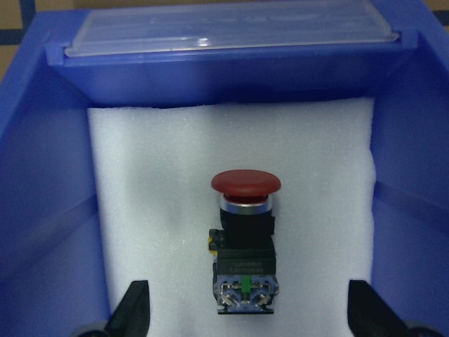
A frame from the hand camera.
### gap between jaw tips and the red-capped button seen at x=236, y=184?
The gap is 51 mm.

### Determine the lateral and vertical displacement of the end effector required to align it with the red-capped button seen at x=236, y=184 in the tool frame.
It's 7 mm to the left and 48 mm up in the gripper's frame.

